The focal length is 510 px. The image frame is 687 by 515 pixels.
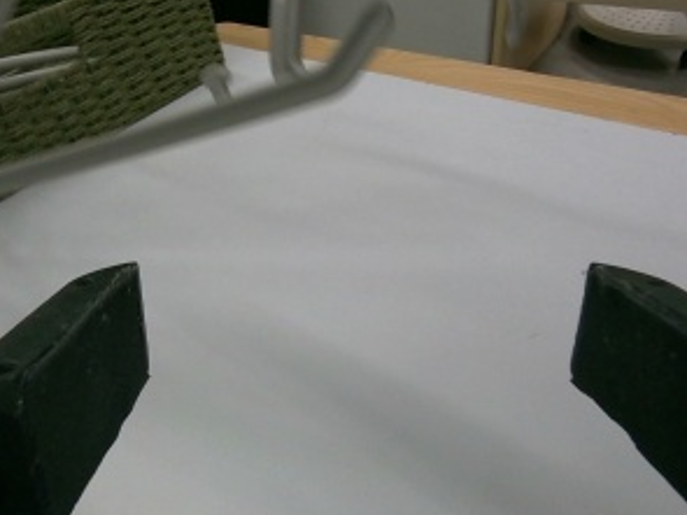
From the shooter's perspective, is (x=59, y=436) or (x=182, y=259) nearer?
(x=59, y=436)

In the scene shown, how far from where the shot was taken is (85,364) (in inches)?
2.73

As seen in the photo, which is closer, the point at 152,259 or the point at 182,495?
the point at 182,495

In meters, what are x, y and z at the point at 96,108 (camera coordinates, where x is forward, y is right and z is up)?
(0.447, -0.226, 0.136)

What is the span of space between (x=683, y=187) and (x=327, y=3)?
157.7 centimetres

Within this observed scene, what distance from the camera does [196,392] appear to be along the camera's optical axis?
25.8cm

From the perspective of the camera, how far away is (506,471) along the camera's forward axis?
21.6 cm

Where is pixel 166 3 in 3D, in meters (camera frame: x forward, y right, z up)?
(0.466, -0.168, 0.241)

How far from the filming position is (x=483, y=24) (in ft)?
4.742

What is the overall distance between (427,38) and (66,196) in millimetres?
1397

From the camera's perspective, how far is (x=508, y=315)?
27.4 cm

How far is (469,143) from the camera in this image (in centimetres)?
39.4

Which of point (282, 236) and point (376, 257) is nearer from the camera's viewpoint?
point (376, 257)

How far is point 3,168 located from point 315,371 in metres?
0.316

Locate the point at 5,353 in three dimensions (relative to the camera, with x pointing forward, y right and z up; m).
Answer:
(0.061, -0.043, -0.012)

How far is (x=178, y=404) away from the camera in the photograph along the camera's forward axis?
0.254 meters

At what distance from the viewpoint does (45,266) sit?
343 millimetres

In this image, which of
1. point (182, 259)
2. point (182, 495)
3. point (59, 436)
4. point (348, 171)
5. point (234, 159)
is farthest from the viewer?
point (234, 159)

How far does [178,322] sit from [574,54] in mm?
1871

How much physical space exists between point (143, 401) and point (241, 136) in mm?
259

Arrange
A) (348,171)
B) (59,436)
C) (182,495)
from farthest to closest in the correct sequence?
(348,171) → (182,495) → (59,436)

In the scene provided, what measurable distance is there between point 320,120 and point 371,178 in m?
0.103

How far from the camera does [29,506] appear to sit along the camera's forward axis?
2.31 inches
